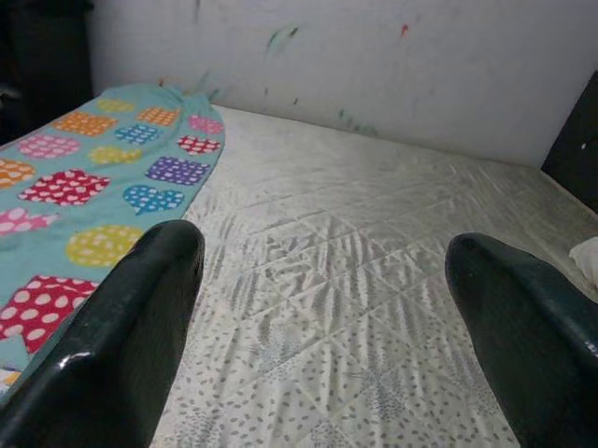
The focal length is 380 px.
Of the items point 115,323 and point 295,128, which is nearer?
point 115,323

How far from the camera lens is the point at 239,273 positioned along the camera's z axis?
652 millimetres

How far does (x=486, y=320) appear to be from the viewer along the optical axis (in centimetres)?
8.3

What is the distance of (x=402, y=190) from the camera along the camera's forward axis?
3.521 feet

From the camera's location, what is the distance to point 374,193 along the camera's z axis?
101.8 cm

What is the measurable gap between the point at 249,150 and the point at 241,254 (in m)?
0.485

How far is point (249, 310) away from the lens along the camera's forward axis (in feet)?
1.923

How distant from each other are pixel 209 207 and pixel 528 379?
776mm

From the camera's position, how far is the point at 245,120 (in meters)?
1.302

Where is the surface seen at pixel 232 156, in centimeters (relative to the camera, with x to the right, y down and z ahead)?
(-19.2, -18.8, 104.5)

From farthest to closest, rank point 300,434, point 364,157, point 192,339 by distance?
point 364,157
point 192,339
point 300,434

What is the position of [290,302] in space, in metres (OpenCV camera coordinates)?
(-0.019, 0.126, 0.616)

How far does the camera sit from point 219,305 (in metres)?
0.582

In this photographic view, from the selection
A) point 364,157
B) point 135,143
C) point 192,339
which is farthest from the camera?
point 364,157

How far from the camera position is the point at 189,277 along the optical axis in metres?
0.089

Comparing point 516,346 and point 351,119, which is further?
point 351,119

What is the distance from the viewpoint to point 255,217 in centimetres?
80.8

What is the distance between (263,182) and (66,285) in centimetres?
50.5

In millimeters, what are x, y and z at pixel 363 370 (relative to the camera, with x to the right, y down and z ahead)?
(86, 203, 530)

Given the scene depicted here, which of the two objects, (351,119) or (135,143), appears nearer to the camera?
(135,143)

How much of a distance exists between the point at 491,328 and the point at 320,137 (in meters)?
1.270

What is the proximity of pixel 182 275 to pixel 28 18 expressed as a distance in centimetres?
127.8

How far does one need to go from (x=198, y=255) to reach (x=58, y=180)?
829mm
